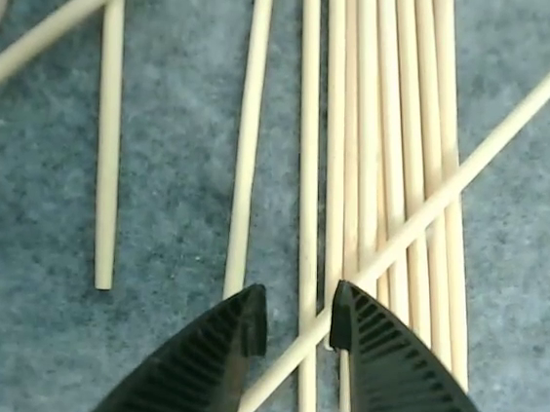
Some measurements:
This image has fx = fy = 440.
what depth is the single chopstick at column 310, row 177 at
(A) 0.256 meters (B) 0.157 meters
(B)
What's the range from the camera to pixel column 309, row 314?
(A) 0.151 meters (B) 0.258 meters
(A)
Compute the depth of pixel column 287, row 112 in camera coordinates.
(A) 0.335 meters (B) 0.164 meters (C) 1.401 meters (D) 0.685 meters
(B)
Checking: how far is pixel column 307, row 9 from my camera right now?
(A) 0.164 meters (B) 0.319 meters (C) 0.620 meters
(A)
